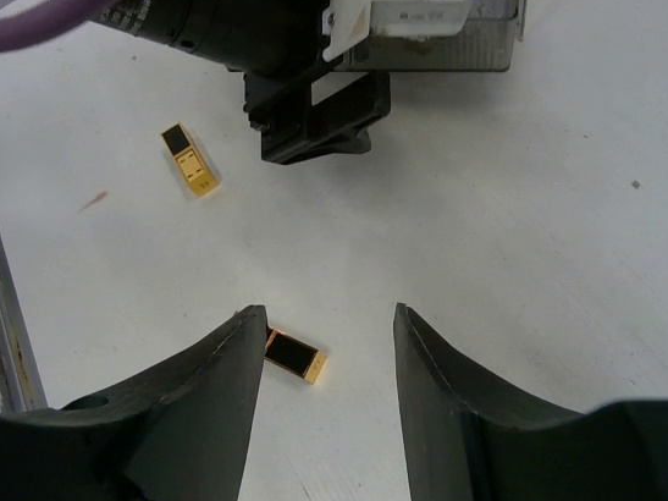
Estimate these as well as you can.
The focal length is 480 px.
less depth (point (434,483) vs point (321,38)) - point (434,483)
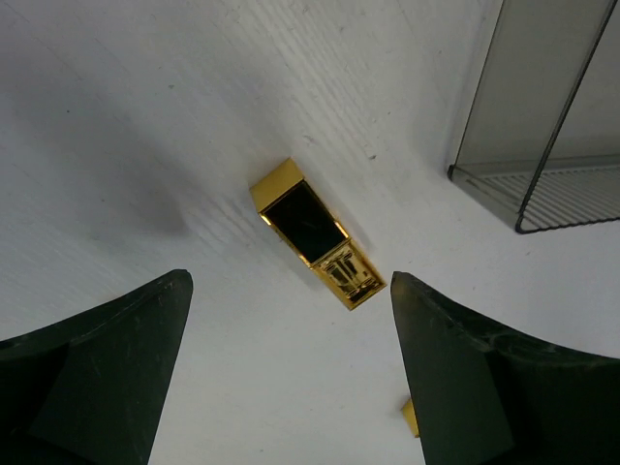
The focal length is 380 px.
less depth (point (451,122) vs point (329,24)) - point (329,24)
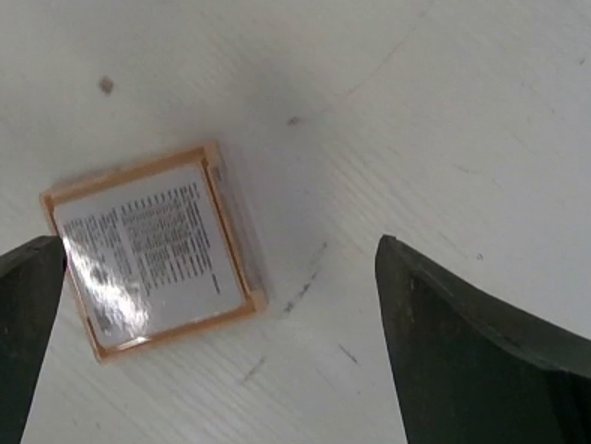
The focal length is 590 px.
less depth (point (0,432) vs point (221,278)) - point (0,432)
